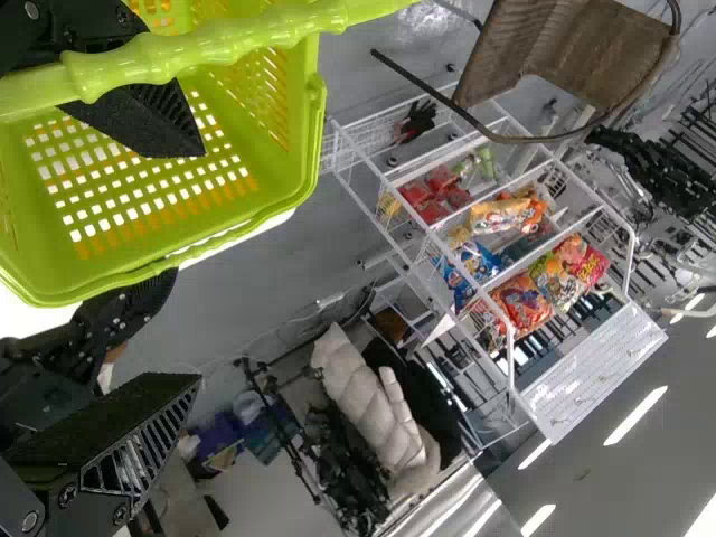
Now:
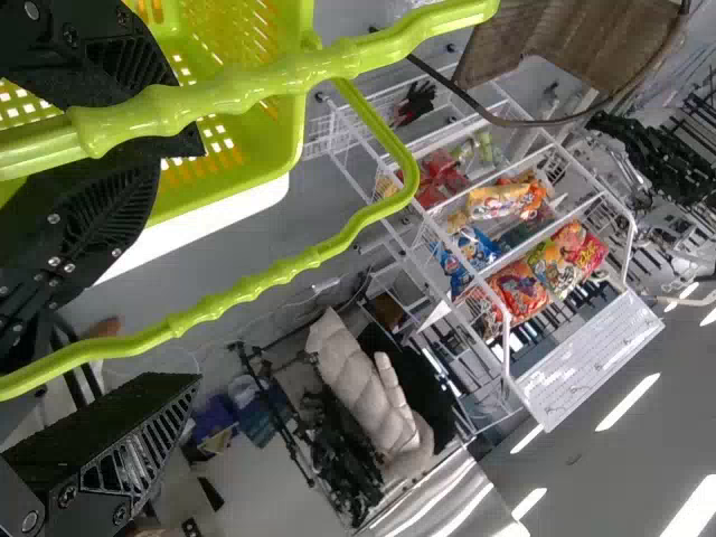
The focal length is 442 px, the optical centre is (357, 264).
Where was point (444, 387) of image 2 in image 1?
[450, 402]
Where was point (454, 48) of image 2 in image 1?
[454, 68]
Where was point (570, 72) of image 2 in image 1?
[566, 90]
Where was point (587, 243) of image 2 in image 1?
[589, 256]
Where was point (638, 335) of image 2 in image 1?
[642, 346]
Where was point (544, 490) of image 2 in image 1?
[553, 507]
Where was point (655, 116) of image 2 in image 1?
[653, 130]
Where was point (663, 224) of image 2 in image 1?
[665, 236]
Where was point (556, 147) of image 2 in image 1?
[555, 162]
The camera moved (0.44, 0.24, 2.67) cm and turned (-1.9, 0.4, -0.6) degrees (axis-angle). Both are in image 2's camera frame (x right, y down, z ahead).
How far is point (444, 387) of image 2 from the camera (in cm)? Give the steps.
Same point in image 1: (450, 402)
Lens distortion: small
Corrected for the turn = (450, 402) rotated by (1.9, -0.4, 0.6) degrees = (445, 387)
Shift in x = 445 - 444 = 1 px, too small to triangulate
Depth ≈ 327.8 cm
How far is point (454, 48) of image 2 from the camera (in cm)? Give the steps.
Same point in image 1: (454, 68)
Lens distortion: small
Corrected for the turn = (454, 68) rotated by (1.9, -0.4, 0.6) degrees = (454, 52)
Shift in y = 52 - 48 = 4 px, too small to triangulate
Depth ≈ 195.5 cm
